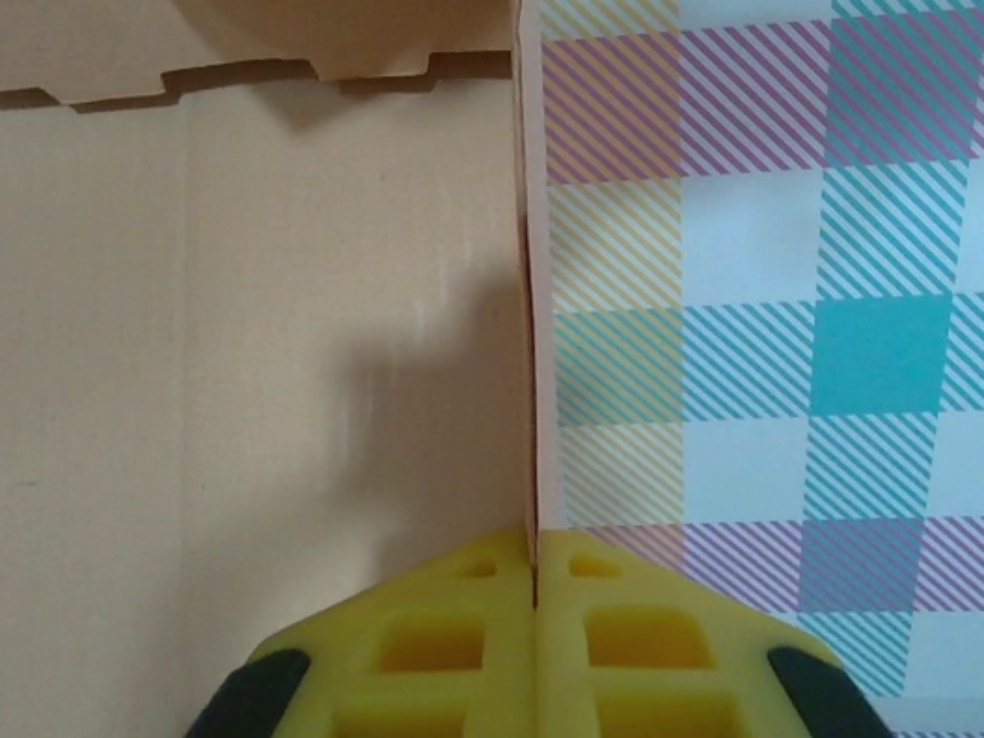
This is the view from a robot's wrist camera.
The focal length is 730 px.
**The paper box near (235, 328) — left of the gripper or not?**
yes

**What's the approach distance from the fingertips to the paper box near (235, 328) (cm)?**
3.8

